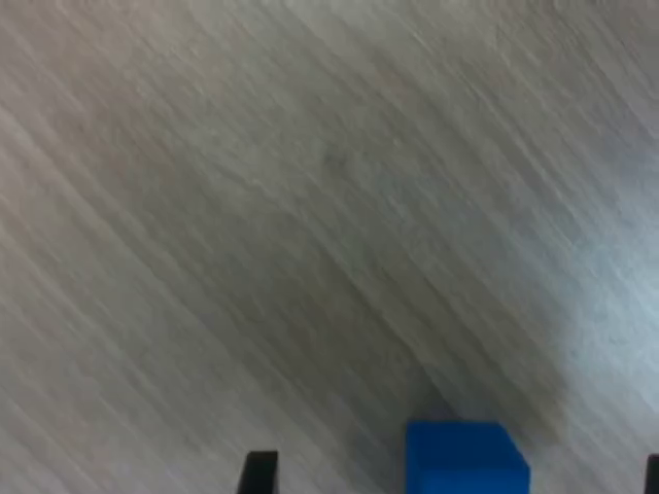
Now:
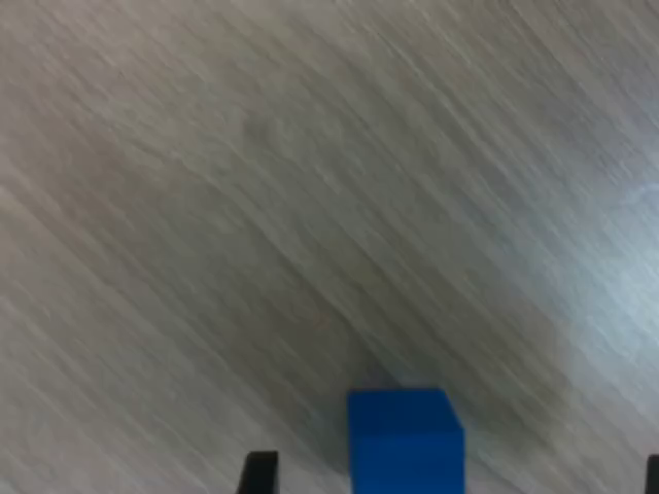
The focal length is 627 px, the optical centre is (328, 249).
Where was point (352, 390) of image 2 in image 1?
[413, 420]
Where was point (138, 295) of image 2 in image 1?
[210, 315]
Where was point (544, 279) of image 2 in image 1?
[607, 319]
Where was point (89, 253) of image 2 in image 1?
[166, 272]
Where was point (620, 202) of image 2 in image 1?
out of view
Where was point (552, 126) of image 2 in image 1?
[623, 171]
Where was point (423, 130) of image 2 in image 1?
[497, 169]
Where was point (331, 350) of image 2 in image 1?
[393, 378]
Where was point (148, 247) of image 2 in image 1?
[224, 269]
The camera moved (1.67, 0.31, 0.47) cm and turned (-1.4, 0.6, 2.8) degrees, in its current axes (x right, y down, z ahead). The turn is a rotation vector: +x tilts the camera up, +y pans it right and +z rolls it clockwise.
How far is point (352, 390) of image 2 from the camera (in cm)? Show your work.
Same point in image 1: (413, 420)
Lens distortion: small
With the camera's turn undone = (413, 420) rotated by (1.4, -0.6, -2.8) degrees = (414, 399)
Disparity in x = 414 - 352 = 62 px
Pixels from centre = 414 - 328 = 86 px
Depth = (focal length · move right - pixels from centre · move ahead) / disparity = (627 · 1.67 - 86 · 0.47) / 62 = (1047.09 - 40.42) / 62 = 1006.67 / 62 = 16.2 cm
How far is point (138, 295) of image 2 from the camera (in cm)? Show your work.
Same point in image 1: (210, 315)
Lens distortion: small
With the camera's turn undone = (210, 315) rotated by (1.4, -0.6, -2.8) degrees = (206, 306)
Disparity in x = 206 - 138 = 68 px
Pixels from centre = 206 - 328 = -122 px
Depth = (focal length · move right - pixels from centre · move ahead) / disparity = (627 · 1.67 - (-122) · 0.47) / 68 = (1047.09 - (-57.34)) / 68 = 1104.43 / 68 = 16.2 cm
